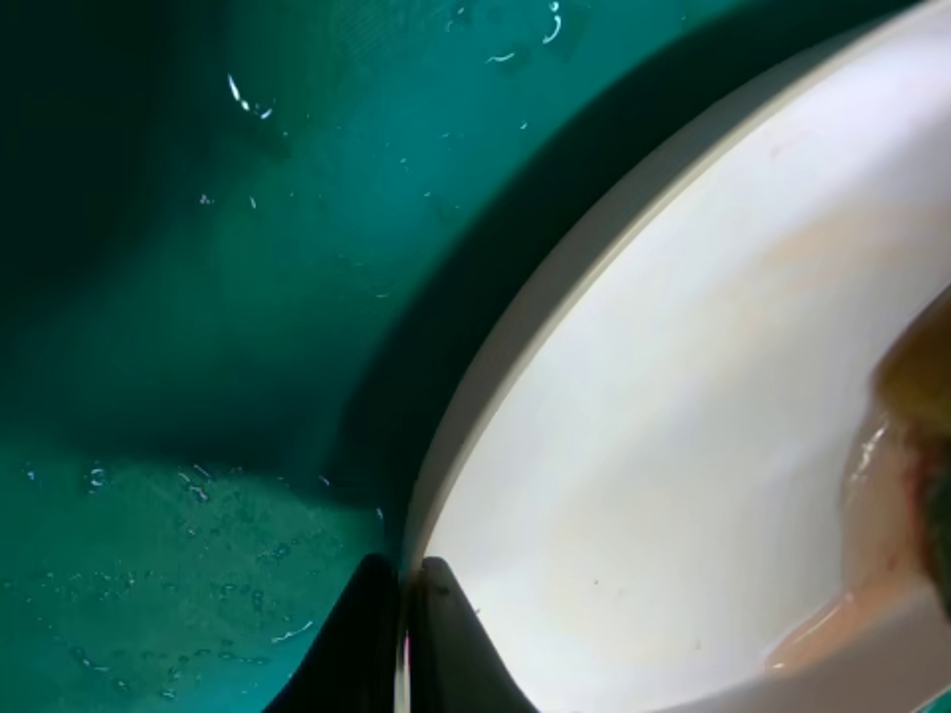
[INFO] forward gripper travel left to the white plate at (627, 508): 2.6 centimeters
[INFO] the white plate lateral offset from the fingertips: 4.3 centimeters right
